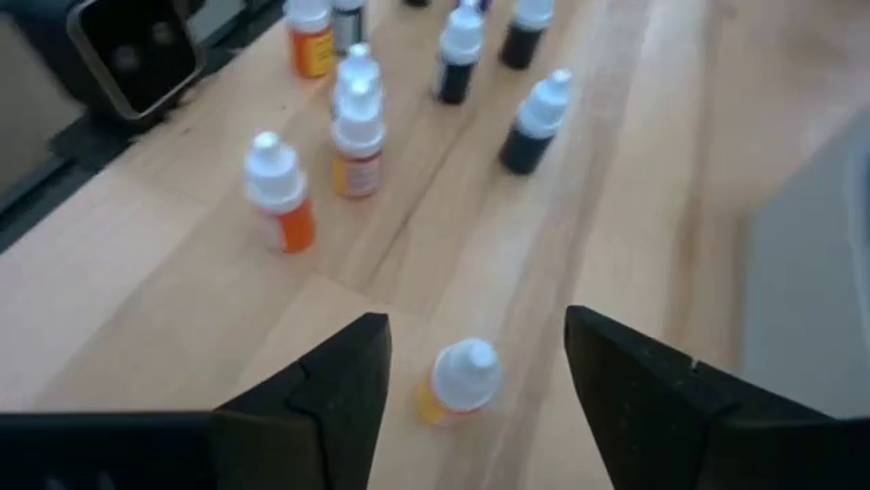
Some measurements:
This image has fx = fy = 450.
1. If a plate must go to the left of both the round white cap @ (273,174) and the small bottle @ (536,123) in the image, which one must it go beside, the round white cap @ (273,174) or the small bottle @ (536,123)?
the round white cap
2. Sorting by position in the frame with the highest in the image listed first, which of the orange-filled bottle @ (309,25) or the round white cap @ (273,174) comes first?
the orange-filled bottle
3. If I exchange the positions of the round white cap @ (273,174) and the small bottle @ (536,123), which way does the small bottle @ (536,123) travel in this photo, right or left?
left
